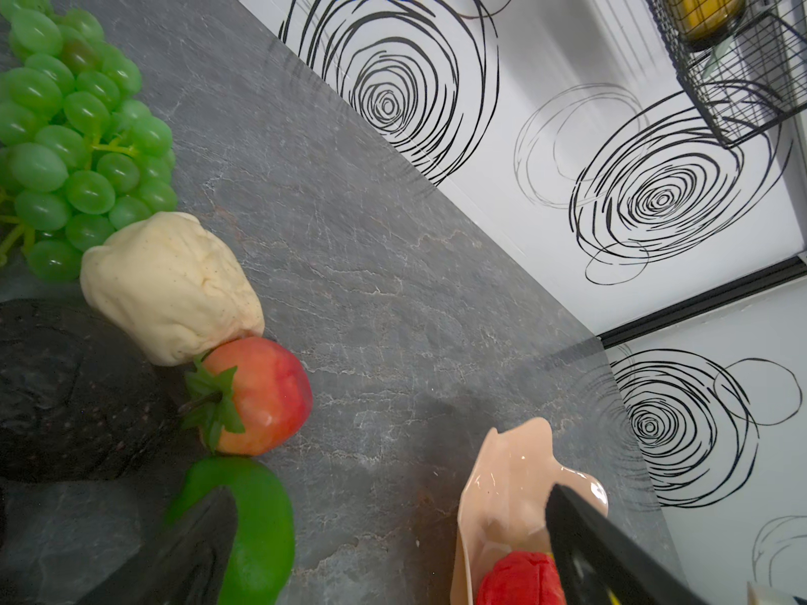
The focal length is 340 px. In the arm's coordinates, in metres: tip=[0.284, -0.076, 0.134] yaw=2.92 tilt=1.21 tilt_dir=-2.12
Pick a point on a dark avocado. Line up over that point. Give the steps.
Dark avocado: at (44, 400)
Spot straight below the gripper: (260, 528)
Offset right in the picture ≈ -0.086 m
Offset up in the picture ≈ 0.031 m
Picture right, in the arm's axes = (cos(yaw), sin(yaw)) = (cos(2.92), sin(2.92)) = (-0.976, 0.220)
Picture up, in the arm's axes = (-sin(yaw), cos(yaw)) = (-0.220, -0.976)
Move = offset right × picture right + offset up × picture up = -0.086 × (-0.976, 0.220) + 0.031 × (-0.220, -0.976) = (0.077, -0.049) m
New position = tip + move = (0.284, -0.076) + (0.077, -0.049) = (0.361, -0.125) m
Distance to move = √(0.077² + (-0.049)²) = 0.091 m
Lined up before the move (within 0.02 m)? 0.091 ≥ 0.02, so no
